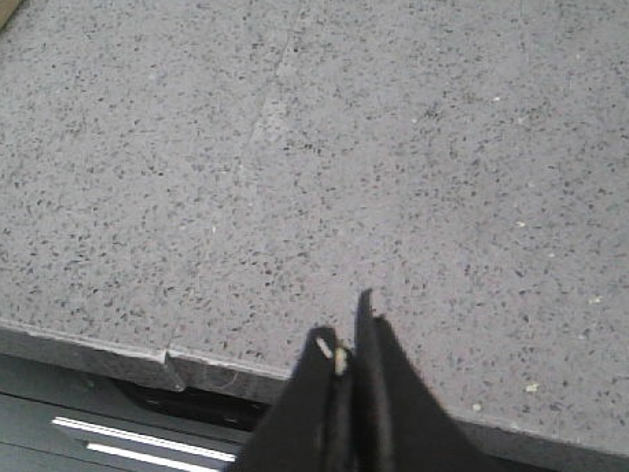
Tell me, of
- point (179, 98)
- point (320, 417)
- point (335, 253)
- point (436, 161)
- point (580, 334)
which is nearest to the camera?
point (320, 417)

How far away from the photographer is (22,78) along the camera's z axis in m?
0.35

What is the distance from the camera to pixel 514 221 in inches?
11.51

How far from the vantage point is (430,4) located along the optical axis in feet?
1.20

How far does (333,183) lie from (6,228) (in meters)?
0.14

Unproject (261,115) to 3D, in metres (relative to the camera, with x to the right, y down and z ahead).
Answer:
(-0.026, -0.059, 0.329)

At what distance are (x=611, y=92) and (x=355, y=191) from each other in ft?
0.46

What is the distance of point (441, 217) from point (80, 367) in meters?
0.17

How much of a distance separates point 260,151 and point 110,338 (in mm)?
106

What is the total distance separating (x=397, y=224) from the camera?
294mm

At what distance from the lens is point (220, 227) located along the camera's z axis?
0.30m

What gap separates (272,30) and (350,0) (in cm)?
4.8

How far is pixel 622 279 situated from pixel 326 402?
22.6 centimetres

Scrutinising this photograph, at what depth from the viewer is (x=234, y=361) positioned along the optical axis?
26.7 centimetres

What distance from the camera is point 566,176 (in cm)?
30.4

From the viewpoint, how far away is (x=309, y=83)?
0.34 metres

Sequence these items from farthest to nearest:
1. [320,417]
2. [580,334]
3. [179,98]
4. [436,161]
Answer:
[179,98] → [436,161] → [580,334] → [320,417]

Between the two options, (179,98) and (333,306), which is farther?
(179,98)

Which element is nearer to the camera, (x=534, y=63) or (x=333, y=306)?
(x=333, y=306)

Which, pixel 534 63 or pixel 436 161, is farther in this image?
pixel 534 63

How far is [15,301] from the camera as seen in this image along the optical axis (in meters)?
0.29

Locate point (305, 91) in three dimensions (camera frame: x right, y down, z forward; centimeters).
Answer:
(-0.5, -7.3, 33.5)

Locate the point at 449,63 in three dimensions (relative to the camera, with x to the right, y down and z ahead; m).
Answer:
(0.070, -0.089, 0.341)
